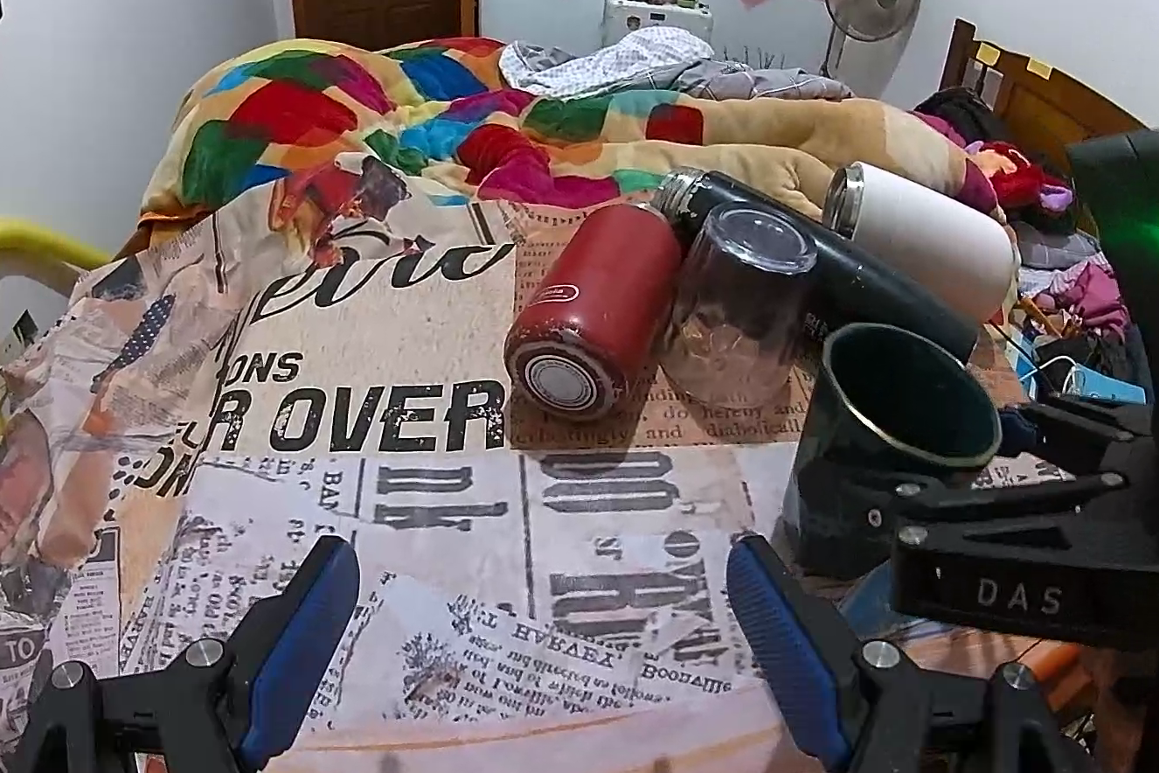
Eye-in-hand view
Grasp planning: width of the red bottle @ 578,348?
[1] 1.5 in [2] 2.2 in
2
